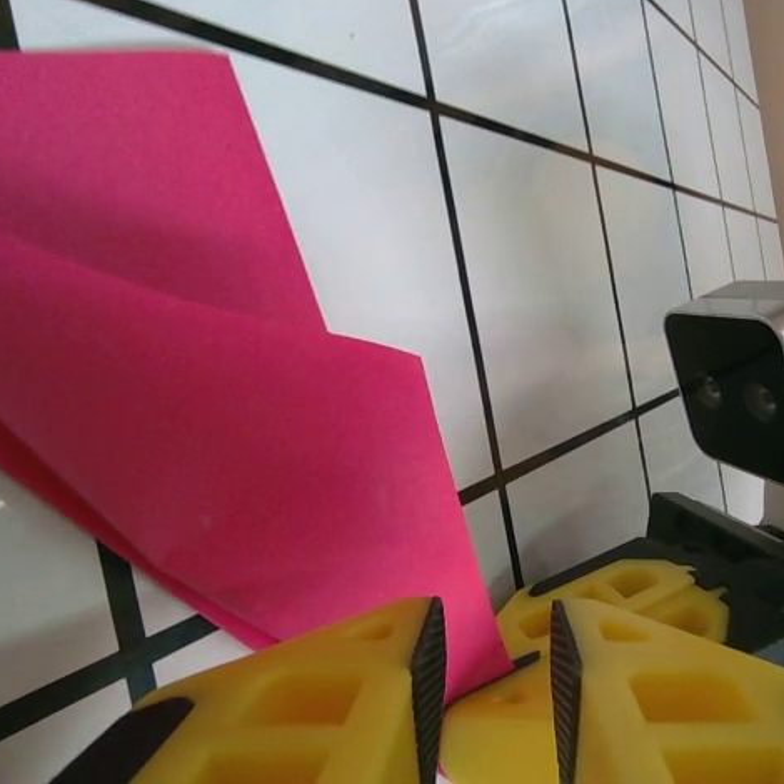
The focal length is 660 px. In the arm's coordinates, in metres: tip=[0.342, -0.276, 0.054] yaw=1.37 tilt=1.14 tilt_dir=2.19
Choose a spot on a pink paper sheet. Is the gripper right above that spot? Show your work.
Pink paper sheet: at (152, 371)
Where the gripper would land: (304, 615)
Error right in the picture ~ -0.034 m
Error up in the picture ~ 0.036 m
Picture right, in the arm's axes = (cos(yaw), sin(yaw)) = (cos(1.37), sin(1.37)) = (0.199, 0.980)
Picture up, in the arm's axes = (-sin(yaw), cos(yaw)) = (-0.980, 0.199)
Move = error right * picture right + error up * picture up = -0.034 * (0.199, 0.980) + 0.036 * (-0.980, 0.199) = (-0.042, -0.026) m
Goal = tip + move = (0.342, -0.276) + (-0.042, -0.026) = (0.300, -0.302) m
Distance to move = sqrt((-0.042)**2 + (-0.026)**2) = 0.049 m
Lined up (within 0.02 m)? 0.049 >= 0.02, so no
